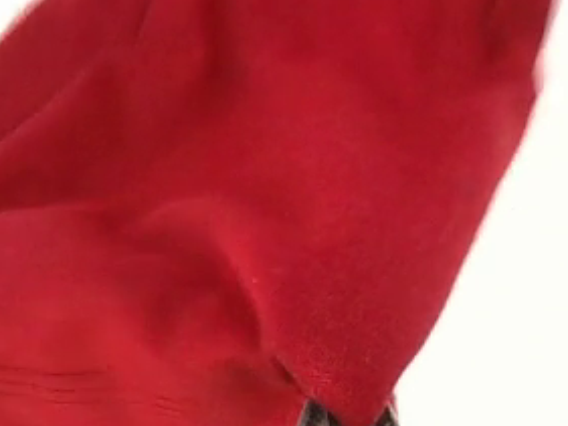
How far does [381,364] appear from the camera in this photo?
0.143m

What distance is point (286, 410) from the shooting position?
0.163 metres

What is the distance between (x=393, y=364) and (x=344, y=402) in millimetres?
14

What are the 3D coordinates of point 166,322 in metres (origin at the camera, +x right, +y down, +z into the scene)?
(-0.025, 0.024, 0.172)

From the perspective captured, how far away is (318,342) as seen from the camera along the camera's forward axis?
0.147 metres

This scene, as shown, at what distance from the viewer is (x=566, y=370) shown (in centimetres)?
27.2

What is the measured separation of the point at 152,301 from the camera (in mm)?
175

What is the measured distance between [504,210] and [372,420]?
0.553 feet

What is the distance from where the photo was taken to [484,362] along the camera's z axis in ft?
0.935

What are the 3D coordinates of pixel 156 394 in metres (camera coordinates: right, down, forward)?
(-0.028, 0.040, 0.172)

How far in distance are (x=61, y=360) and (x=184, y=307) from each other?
0.101 ft

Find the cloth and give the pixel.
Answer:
[247, 186]

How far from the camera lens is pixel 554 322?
27.3 centimetres

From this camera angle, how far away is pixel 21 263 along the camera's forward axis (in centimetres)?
18.4

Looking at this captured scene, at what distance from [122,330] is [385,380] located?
0.207ft
